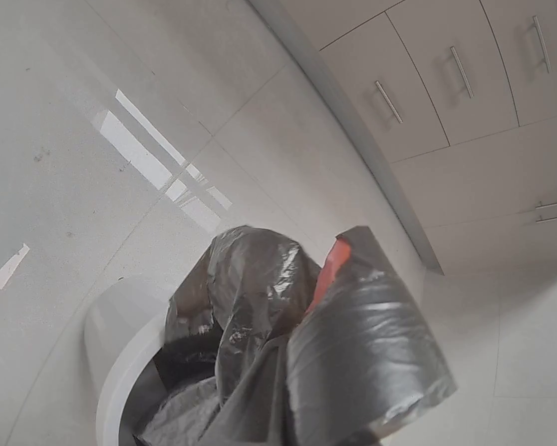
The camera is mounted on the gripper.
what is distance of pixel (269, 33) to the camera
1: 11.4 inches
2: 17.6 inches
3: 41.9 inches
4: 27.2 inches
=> 4
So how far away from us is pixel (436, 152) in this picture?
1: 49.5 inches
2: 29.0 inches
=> 2
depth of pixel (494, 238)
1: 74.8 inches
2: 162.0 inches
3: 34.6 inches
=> 3
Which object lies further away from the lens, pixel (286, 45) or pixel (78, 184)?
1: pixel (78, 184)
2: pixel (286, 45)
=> 2
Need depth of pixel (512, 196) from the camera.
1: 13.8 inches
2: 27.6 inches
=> 2
